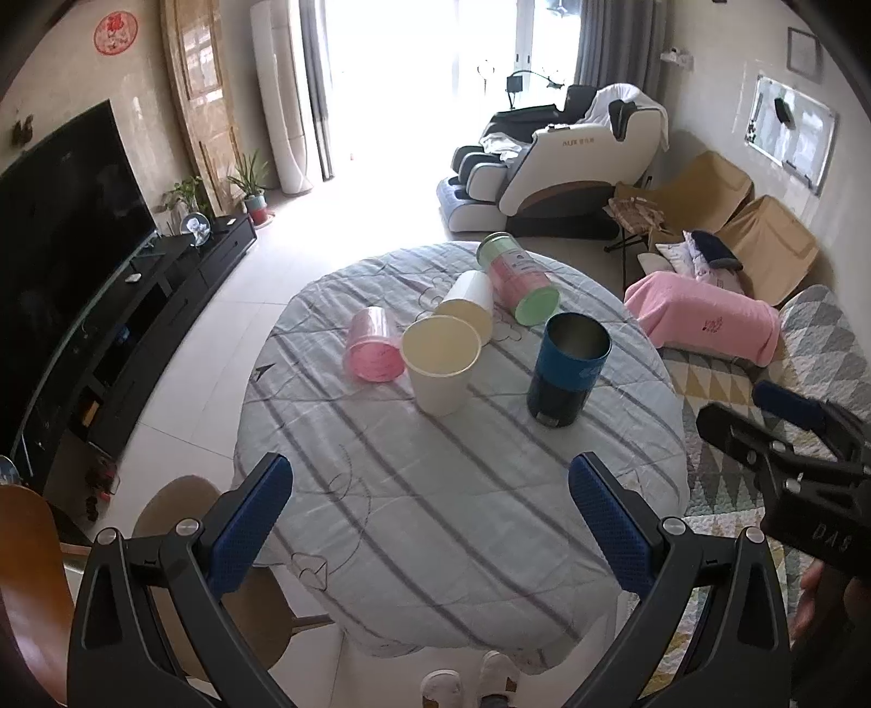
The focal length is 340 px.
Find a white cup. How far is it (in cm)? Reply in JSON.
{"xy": [440, 350], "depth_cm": 31.7}
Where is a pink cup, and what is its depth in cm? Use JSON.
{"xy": [373, 357], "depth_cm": 35.8}
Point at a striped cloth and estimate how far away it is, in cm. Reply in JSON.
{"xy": [428, 532], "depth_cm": 27.7}
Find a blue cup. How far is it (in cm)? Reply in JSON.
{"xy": [576, 345], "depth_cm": 31.2}
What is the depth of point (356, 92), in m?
2.27
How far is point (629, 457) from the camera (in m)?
0.31
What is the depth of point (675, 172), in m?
1.62
